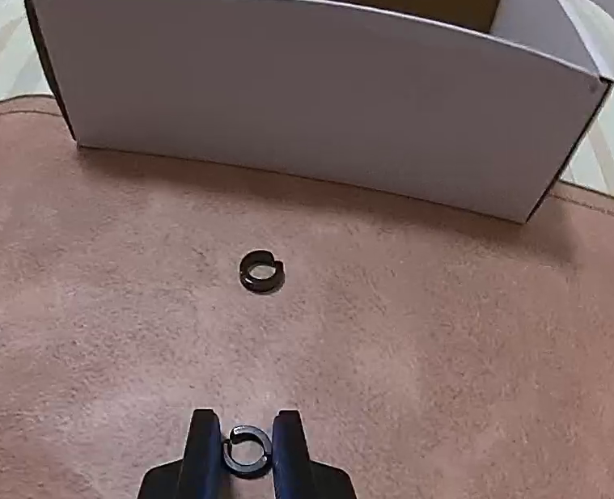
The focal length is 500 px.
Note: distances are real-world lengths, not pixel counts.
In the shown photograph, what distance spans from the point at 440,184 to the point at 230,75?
80mm

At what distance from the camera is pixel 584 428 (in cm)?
13.4

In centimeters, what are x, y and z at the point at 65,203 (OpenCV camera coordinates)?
(-8.5, -1.8, 16.2)

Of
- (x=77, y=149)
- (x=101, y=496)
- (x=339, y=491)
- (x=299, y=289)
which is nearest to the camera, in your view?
(x=339, y=491)

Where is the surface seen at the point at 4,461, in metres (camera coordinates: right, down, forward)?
(-0.082, 0.057, 0.109)

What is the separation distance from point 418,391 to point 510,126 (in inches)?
3.37

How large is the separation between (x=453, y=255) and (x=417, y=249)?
0.01m

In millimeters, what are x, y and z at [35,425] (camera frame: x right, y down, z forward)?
(-74, 48, 117)

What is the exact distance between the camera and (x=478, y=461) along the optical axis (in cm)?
12.6

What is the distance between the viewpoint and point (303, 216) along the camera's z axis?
0.17m

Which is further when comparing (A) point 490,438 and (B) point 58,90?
(B) point 58,90

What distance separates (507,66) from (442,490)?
0.388 feet

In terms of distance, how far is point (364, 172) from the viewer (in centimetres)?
17.2

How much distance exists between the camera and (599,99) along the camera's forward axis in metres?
0.13

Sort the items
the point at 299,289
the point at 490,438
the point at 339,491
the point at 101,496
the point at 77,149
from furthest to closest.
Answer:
1. the point at 77,149
2. the point at 299,289
3. the point at 490,438
4. the point at 101,496
5. the point at 339,491

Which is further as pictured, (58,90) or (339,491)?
(58,90)

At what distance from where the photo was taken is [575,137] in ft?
0.47

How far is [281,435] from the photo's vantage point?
106mm

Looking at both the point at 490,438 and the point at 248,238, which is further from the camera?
the point at 248,238

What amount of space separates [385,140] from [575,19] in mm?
85

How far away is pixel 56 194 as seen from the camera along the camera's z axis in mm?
164

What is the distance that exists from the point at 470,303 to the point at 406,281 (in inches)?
0.89

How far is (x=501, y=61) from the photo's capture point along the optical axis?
128 millimetres
